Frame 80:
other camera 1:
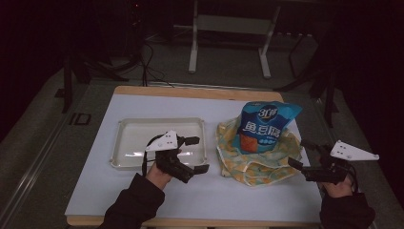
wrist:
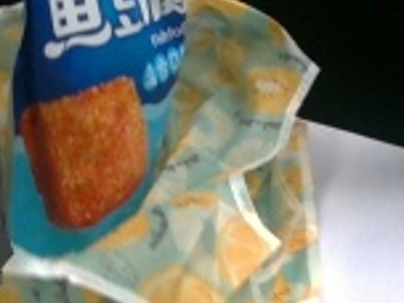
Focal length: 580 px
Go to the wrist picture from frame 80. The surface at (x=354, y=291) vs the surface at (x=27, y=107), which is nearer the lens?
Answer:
surface at (x=27, y=107)
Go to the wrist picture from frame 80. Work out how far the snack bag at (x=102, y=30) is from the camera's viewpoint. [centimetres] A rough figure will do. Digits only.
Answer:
28
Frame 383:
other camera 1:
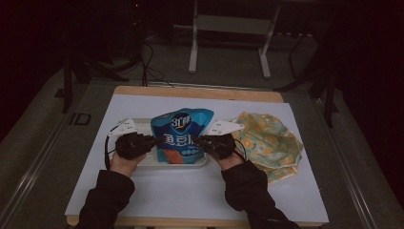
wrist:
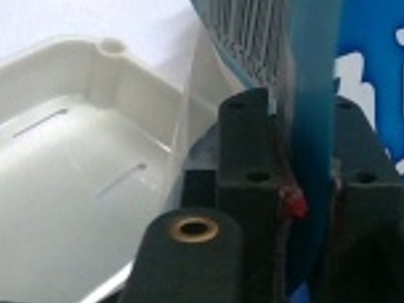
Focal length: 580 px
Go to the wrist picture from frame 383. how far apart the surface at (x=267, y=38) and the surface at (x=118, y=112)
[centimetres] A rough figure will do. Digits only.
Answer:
21
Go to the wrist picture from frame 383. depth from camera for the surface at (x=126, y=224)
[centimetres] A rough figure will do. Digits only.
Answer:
27
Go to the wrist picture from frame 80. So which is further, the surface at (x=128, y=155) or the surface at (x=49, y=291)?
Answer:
surface at (x=128, y=155)
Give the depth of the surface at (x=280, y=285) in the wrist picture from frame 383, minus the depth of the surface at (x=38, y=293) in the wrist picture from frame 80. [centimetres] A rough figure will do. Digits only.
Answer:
-13
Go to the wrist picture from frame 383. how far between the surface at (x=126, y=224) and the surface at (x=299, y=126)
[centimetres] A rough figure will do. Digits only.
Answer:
19
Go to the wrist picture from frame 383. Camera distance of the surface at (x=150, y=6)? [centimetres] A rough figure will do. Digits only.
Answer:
43
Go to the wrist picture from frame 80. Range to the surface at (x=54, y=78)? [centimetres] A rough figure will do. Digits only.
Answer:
26
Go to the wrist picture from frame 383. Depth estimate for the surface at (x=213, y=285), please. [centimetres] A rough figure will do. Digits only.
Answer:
6
